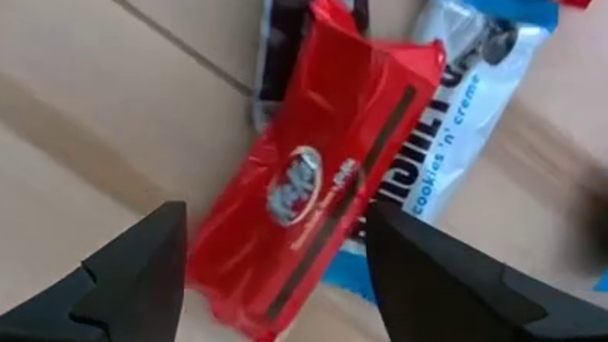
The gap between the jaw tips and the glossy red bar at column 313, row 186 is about 0.5 in.
